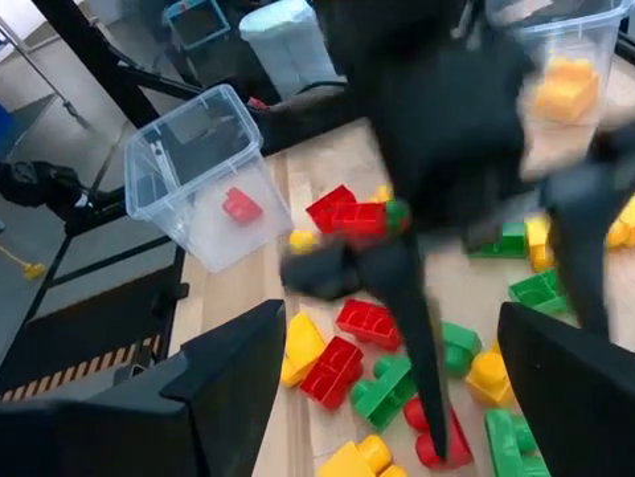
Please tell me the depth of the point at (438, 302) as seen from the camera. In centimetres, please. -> about 44.7 centimetres
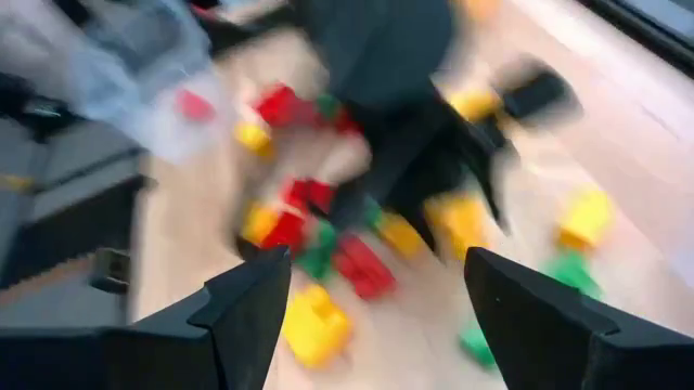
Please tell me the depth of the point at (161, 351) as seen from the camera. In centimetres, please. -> about 4.3 centimetres
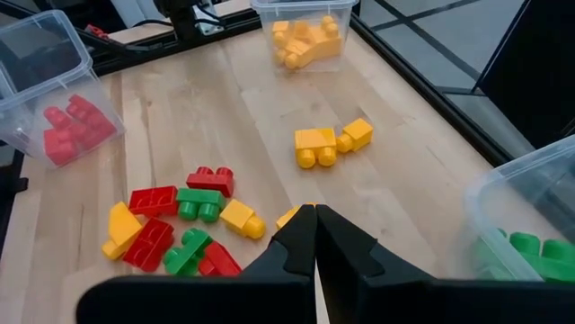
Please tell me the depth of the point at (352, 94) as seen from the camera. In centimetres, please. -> about 54.8 centimetres
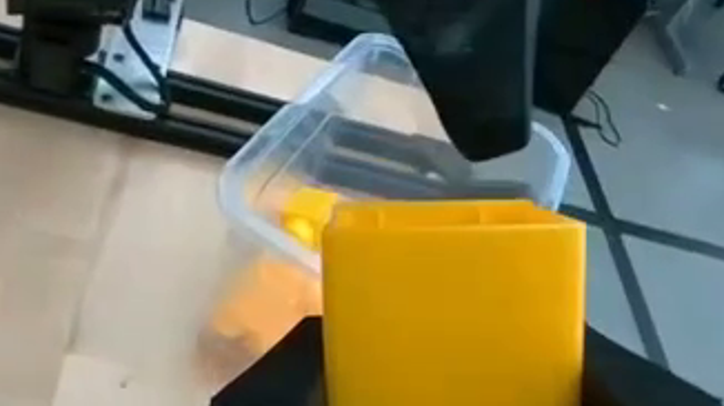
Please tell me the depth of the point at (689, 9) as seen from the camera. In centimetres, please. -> about 359.9 centimetres
